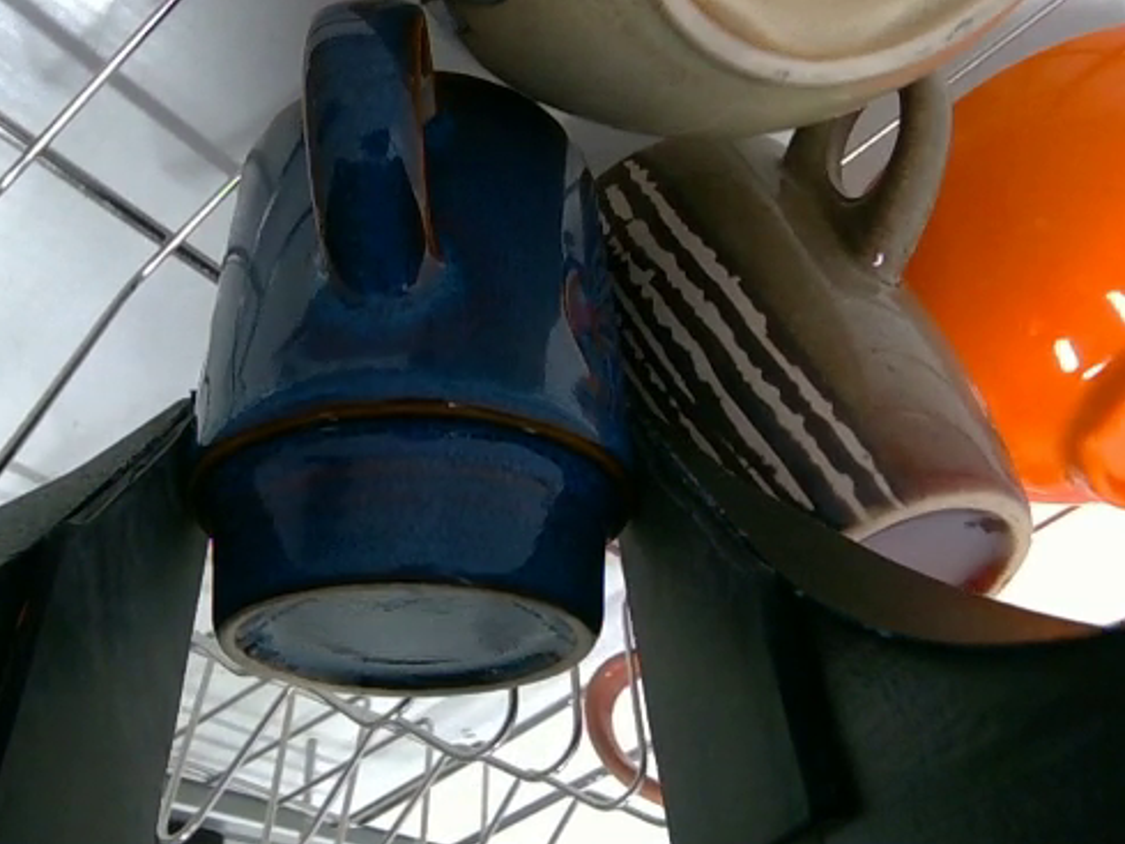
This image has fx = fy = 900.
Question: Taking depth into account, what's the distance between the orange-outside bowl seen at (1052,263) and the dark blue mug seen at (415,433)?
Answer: Estimated: 14.2cm.

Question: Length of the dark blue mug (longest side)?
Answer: My estimate is 9.6cm.

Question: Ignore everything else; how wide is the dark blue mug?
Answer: I'd put it at 5.4cm.

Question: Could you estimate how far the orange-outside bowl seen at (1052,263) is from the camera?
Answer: About 17.3cm from the camera.

